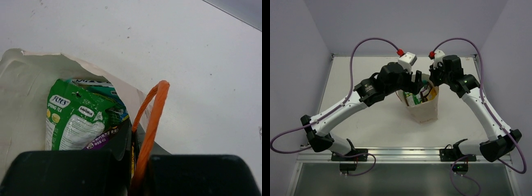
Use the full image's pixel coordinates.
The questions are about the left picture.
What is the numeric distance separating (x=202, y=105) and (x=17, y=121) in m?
0.40

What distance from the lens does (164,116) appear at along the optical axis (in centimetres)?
41.8

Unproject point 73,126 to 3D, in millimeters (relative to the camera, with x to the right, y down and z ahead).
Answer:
(-73, 31, 195)

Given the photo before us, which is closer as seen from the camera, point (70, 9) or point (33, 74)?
point (33, 74)

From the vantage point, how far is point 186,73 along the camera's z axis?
43.1 centimetres

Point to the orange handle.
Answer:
(153, 114)

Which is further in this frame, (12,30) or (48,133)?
(12,30)

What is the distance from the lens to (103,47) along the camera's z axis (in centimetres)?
43.4

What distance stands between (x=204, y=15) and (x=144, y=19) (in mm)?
171

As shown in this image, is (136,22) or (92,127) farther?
(136,22)

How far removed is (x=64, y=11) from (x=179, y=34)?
1.061 ft

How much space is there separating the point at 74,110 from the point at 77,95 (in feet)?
0.06

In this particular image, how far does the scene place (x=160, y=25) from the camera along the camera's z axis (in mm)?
444

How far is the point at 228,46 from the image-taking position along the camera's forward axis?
1.447 ft

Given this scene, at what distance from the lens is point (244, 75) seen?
17.07 inches

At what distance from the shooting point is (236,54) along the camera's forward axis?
0.44m

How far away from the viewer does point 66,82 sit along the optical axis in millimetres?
218

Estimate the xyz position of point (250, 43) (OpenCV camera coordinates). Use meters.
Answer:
(0.323, -0.160, 0.443)
